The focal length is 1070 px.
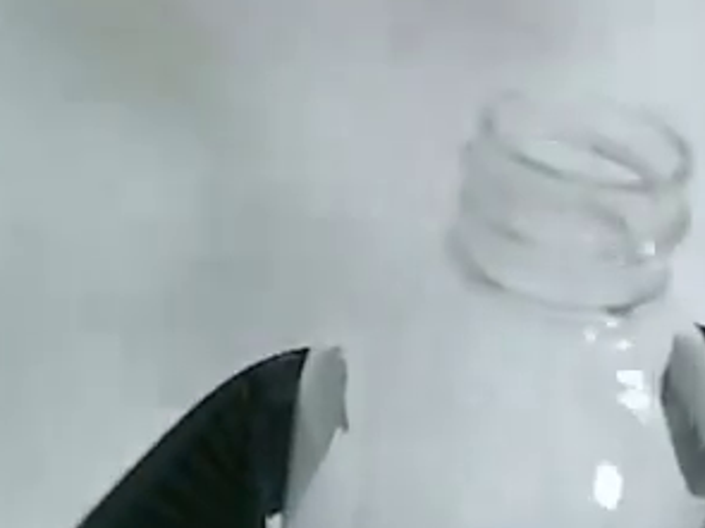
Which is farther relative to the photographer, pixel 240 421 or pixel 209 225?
pixel 209 225

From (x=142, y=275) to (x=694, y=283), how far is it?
0.089 m

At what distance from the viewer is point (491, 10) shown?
0.164 metres

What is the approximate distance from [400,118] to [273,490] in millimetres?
74

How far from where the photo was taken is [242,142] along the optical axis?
6.75 inches

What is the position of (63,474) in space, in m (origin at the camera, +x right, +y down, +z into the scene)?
(-0.047, 0.035, 0.190)

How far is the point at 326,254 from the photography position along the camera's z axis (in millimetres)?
176

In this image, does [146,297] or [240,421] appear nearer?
[240,421]

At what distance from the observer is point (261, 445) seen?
0.387 ft

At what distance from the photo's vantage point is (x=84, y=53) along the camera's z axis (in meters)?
0.169

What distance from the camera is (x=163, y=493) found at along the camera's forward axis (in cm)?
10.8

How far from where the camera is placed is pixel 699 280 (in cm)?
17.2

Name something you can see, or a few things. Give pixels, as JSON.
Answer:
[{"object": "open bottle", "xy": [550, 495]}]

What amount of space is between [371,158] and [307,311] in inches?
1.09

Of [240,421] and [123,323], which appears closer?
[240,421]

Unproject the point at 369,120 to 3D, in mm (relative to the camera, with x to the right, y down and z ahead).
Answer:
(3, -22, 170)

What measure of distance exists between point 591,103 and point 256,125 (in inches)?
2.06

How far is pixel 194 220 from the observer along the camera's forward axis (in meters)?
0.176
